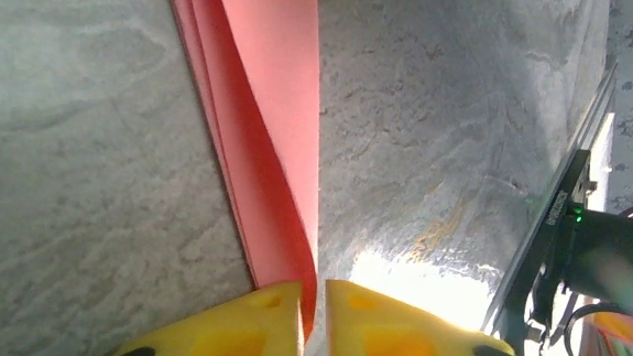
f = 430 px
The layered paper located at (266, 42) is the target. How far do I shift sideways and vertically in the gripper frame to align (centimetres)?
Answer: 0.9 cm left, then 5.3 cm up.
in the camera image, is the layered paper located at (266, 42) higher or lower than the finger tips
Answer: Higher.
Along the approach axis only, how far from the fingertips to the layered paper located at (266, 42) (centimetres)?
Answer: 1.5 cm.
